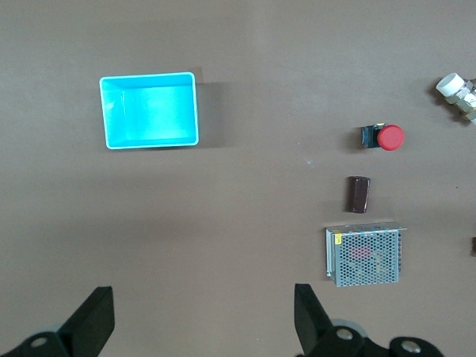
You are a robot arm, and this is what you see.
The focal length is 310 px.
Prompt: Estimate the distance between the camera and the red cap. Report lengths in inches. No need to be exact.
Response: 18 inches

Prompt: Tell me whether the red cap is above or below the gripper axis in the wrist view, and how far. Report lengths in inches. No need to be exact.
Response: up: 4 inches

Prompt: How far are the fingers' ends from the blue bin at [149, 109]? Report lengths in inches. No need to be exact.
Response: 17 inches

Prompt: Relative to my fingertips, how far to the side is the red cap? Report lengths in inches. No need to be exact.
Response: right: 10 inches

